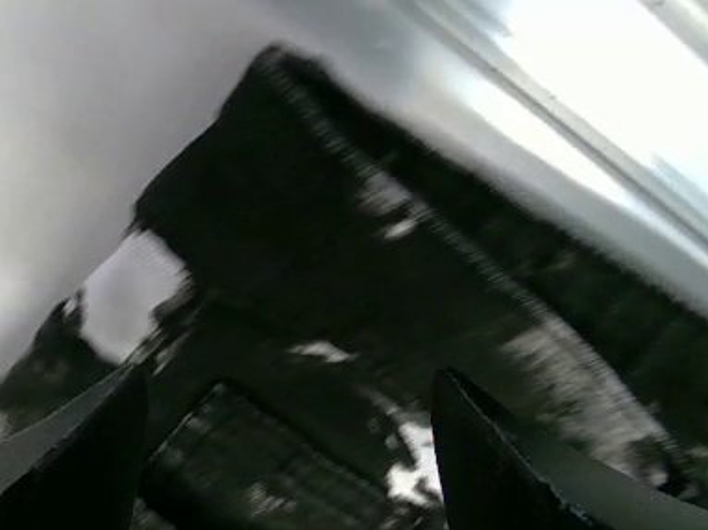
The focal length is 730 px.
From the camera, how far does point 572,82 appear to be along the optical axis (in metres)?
0.160

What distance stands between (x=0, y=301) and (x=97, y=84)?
2.48 inches

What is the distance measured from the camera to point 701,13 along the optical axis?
159 mm

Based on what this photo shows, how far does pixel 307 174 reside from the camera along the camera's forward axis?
14.6 centimetres

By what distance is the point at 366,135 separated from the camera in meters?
0.151

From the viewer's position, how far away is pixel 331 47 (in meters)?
0.153

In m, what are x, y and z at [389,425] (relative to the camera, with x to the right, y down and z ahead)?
(0.008, 0.039, 0.177)

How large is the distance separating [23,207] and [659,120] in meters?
0.146

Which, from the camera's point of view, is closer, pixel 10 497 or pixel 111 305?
pixel 10 497

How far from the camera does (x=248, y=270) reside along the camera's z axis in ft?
0.498

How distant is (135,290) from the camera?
0.155 meters

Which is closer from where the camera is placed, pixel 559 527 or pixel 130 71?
pixel 559 527

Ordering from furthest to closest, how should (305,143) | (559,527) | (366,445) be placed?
(366,445)
(305,143)
(559,527)

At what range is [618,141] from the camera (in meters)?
0.168

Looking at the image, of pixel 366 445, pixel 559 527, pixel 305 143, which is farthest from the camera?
pixel 366 445

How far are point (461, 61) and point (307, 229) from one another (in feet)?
0.159

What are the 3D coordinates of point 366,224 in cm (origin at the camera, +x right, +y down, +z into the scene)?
(0.2, -0.8, 15.1)

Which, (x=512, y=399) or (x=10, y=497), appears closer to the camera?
(x=10, y=497)

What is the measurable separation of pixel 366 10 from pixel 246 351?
0.257 feet

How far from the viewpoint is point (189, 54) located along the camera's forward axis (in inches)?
5.87

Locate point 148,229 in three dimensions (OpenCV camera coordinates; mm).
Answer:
(-43, -7, 148)

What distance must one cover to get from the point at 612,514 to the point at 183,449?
0.121 meters
